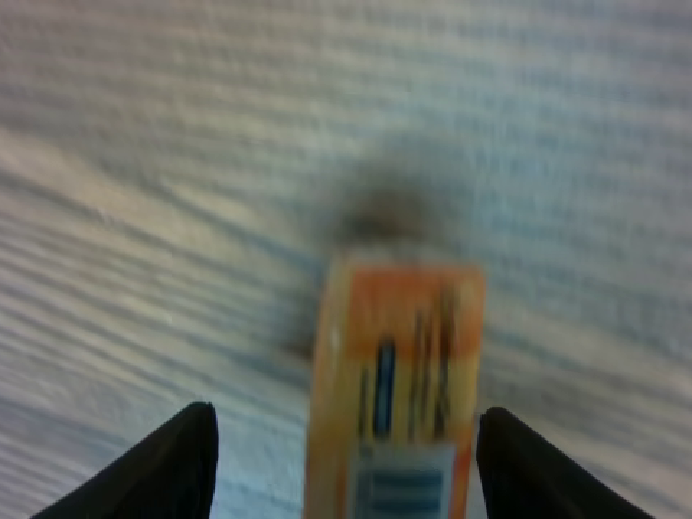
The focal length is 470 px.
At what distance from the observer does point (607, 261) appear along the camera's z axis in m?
0.12

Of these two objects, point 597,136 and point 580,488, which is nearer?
point 580,488

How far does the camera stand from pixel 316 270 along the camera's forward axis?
12.3cm

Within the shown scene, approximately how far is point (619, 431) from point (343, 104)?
4.29 inches

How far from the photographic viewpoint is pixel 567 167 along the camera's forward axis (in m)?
0.12

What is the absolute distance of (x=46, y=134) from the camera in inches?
5.11

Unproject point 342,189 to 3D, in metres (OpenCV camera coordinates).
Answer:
(-0.001, -0.018, 0.122)

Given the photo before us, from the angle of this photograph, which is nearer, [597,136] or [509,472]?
[509,472]

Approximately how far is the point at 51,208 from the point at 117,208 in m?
0.02

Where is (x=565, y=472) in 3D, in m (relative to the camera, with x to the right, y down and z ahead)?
(0.031, 0.030, 0.065)

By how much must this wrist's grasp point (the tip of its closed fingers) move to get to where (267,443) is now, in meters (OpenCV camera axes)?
(-0.022, 0.015, 0.031)

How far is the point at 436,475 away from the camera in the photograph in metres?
0.07

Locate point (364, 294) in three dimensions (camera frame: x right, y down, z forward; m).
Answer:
(0.003, 0.005, 0.070)

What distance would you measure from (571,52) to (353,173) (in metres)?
0.06

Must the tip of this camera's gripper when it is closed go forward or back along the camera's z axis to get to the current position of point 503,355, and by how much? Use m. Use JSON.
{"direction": "forward", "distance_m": 0.024}

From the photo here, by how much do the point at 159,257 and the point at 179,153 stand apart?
2.9cm

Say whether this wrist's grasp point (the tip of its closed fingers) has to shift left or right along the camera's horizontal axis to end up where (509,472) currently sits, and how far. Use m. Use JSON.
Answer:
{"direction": "right", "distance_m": 0.026}

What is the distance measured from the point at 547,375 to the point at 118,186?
0.407 feet

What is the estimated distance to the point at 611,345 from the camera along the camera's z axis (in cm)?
11.6

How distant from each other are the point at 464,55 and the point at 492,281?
0.06 meters

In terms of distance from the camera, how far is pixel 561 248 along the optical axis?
0.382 feet

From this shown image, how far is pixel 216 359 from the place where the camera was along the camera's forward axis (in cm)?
12.7

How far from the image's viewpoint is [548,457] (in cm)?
7.0

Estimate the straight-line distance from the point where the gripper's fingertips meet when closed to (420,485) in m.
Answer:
0.03
